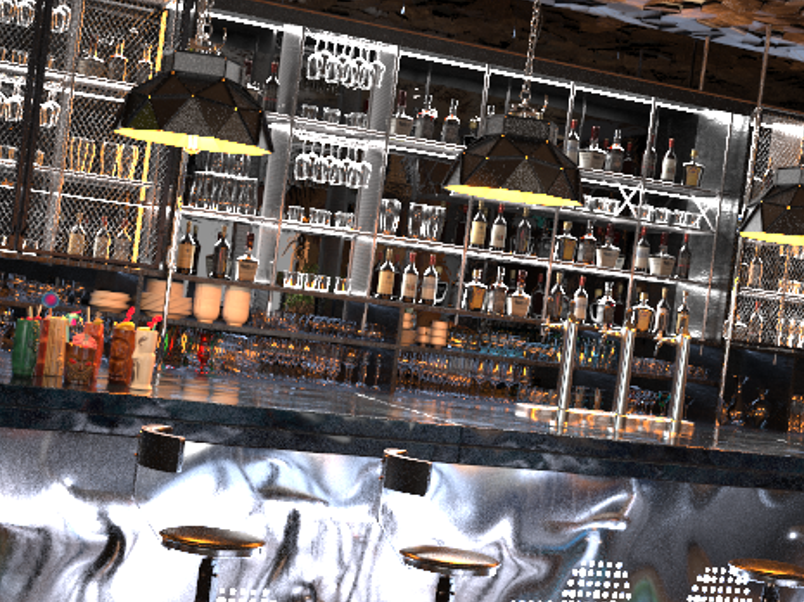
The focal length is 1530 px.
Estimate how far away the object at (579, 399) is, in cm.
935.2
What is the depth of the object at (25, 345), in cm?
517.3
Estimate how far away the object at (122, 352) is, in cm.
544.5
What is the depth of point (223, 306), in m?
8.293
